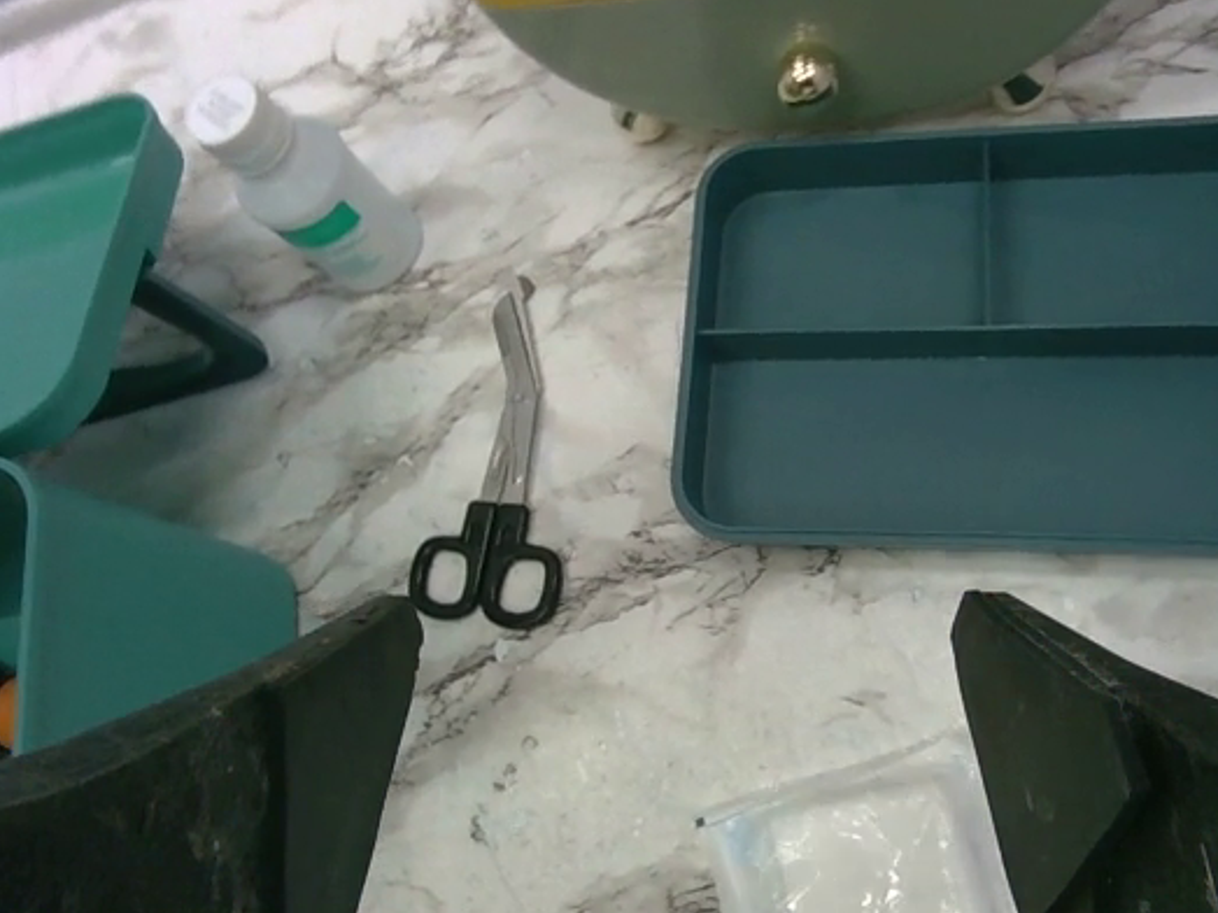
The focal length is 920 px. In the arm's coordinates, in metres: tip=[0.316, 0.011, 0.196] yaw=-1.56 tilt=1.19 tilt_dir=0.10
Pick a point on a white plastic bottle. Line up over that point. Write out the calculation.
White plastic bottle: pixel (299, 180)
Where the gripper would land: (812, 701)
Gap right in the picture ≈ -0.173 m
Gap up in the picture ≈ 0.186 m
Picture right, in the arm's axes = (cos(yaw), sin(yaw)) = (cos(-1.56), sin(-1.56)) = (0.011, -1.000)
Picture up, in the arm's axes = (-sin(yaw), cos(yaw)) = (1.000, 0.011)
Move = gap right · picture right + gap up · picture up = -0.173 · (0.011, -1.000) + 0.186 · (1.000, 0.011) = (0.184, 0.175) m
Target = tip + move = (0.316, 0.011) + (0.184, 0.175) = (0.500, 0.186) m
Distance to move = √(0.184² + 0.175²) = 0.254 m
Lined up before moving (within 0.02 m)? 0.254 ≥ 0.02, so no
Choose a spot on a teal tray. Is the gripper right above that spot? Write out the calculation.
Teal tray: pixel (1009, 336)
Where the gripper would land: (812, 701)
Gap right in the picture ≈ 0.077 m
Gap up in the picture ≈ 0.122 m
Picture right, in the arm's axes = (cos(yaw), sin(yaw)) = (cos(-1.56), sin(-1.56)) = (0.011, -1.000)
Picture up, in the arm's axes = (-sin(yaw), cos(yaw)) = (1.000, 0.011)
Move = gap right · picture right + gap up · picture up = 0.077 · (0.011, -1.000) + 0.122 · (1.000, 0.011) = (0.123, -0.076) m
Target = tip + move = (0.316, 0.011) + (0.123, -0.076) = (0.439, -0.065) m
Distance to move = √(0.123² + (-0.076)²) = 0.145 m
Lined up (within 0.02 m)? 0.145 ≥ 0.02, so no
